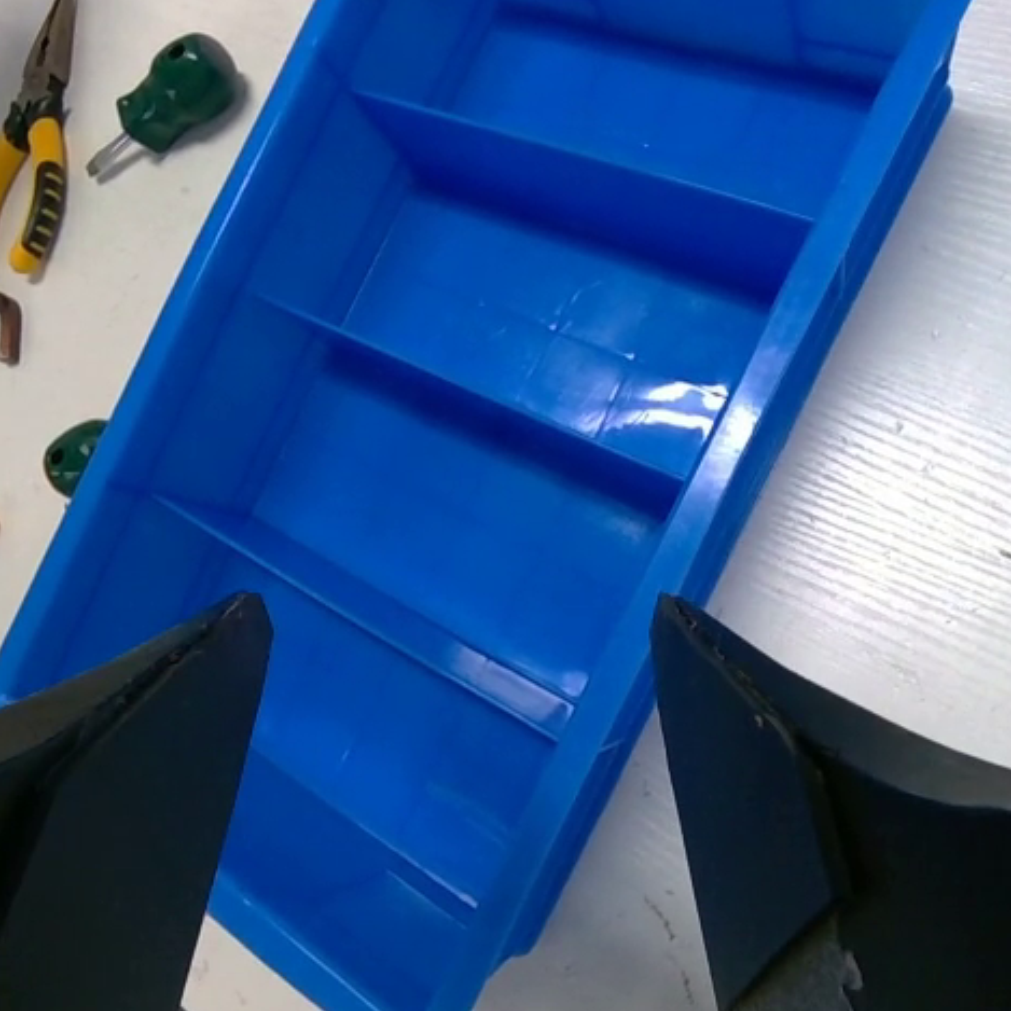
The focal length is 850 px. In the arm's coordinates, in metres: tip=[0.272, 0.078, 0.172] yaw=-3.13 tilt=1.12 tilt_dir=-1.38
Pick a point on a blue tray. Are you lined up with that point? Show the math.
Blue tray: at (529, 264)
Where the gripper would land if lowered vertically: (633, 653)
Error right in the picture: about -0.035 m
Error up in the picture: about 0.150 m
Picture right, in the arm's axes = (cos(yaw), sin(yaw)) = (cos(-3.13), sin(-3.13)) = (-1.000, -0.012)
Picture up, in the arm's axes = (-sin(yaw), cos(yaw)) = (0.012, -1.000)
Move = error right * picture right + error up * picture up = -0.035 * (-1.000, -0.012) + 0.150 * (0.012, -1.000) = (0.037, -0.150) m
Target = tip + move = (0.272, 0.078) + (0.037, -0.150) = (0.309, -0.072) m
Length of the move = sqrt(0.037^2 + (-0.150)^2) = 0.154 m
Lined up (within 0.02 m)? 0.154 >= 0.02, so no
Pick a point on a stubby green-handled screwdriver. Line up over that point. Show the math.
Stubby green-handled screwdriver: at (188, 85)
Where the gripper would land if lowered vertically: (633, 653)
Error right in the picture: about -0.193 m
Error up in the picture: about 0.259 m
Picture right, in the arm's axes = (cos(yaw), sin(yaw)) = (cos(-3.13), sin(-3.13)) = (-1.000, -0.012)
Picture up, in the arm's axes = (-sin(yaw), cos(yaw)) = (0.012, -1.000)
Move = error right * picture right + error up * picture up = -0.193 * (-1.000, -0.012) + 0.259 * (0.012, -1.000) = (0.196, -0.257) m
Target = tip + move = (0.272, 0.078) + (0.196, -0.257) = (0.468, -0.179) m
Length of the move = sqrt(0.196^2 + (-0.257)^2) = 0.323 m
Lined up to begin with (within 0.02 m)? 0.323 >= 0.02, so no
